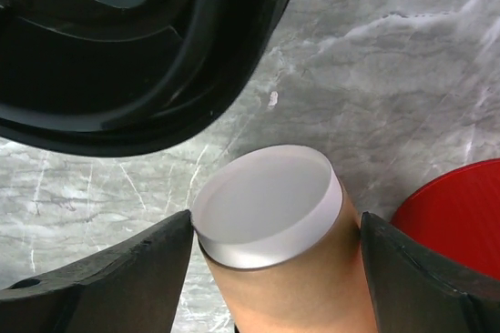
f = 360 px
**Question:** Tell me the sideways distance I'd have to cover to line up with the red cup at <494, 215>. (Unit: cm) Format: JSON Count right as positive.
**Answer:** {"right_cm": 10.0}

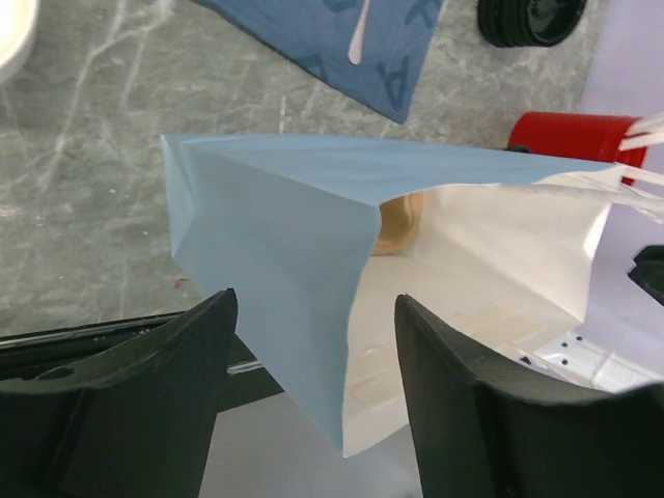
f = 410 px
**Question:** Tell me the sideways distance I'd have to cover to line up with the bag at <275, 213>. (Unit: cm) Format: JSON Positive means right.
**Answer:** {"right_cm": -1.9}

